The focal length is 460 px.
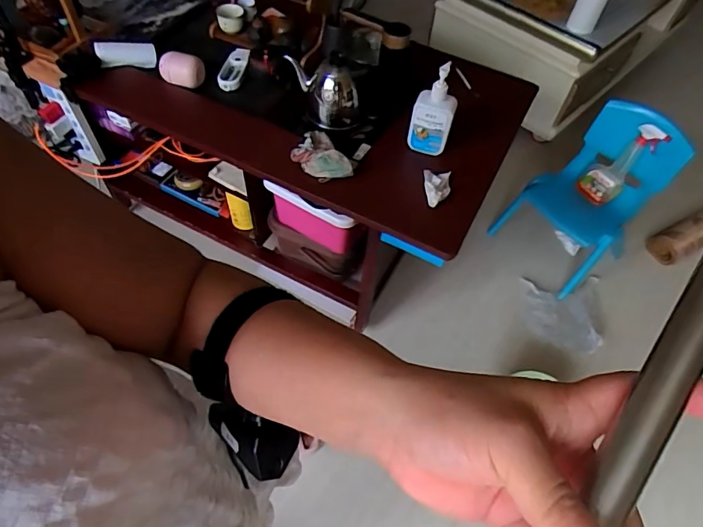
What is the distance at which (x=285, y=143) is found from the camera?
108.2 cm

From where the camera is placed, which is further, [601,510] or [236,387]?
[236,387]

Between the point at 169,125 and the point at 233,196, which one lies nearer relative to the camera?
the point at 169,125

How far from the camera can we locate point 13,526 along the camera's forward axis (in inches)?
6.61

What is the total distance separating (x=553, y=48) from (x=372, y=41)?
1.048 meters

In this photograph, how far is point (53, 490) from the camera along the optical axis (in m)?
0.177

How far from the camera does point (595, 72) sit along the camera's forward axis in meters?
2.227

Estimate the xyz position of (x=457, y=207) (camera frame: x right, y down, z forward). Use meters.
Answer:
(0.254, -0.134, 1.108)

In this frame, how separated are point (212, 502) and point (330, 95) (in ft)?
3.045

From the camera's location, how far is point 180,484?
264mm

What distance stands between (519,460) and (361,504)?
1241mm

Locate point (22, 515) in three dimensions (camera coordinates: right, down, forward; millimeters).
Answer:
(-121, 93, 170)

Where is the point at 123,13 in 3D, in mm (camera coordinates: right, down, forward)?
(-698, -765, 1413)

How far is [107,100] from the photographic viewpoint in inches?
45.04

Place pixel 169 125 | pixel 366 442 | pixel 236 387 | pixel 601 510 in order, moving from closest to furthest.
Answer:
pixel 601 510 → pixel 366 442 → pixel 236 387 → pixel 169 125

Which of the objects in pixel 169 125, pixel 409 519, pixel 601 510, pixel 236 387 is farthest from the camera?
pixel 409 519

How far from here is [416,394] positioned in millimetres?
195

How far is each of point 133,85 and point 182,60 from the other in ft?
0.476

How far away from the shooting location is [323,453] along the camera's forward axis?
1.299m

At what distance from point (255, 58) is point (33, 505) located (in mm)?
1227

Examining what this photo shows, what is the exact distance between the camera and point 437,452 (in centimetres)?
18.2

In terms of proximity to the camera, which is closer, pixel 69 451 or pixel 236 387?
pixel 69 451

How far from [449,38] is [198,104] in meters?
1.421
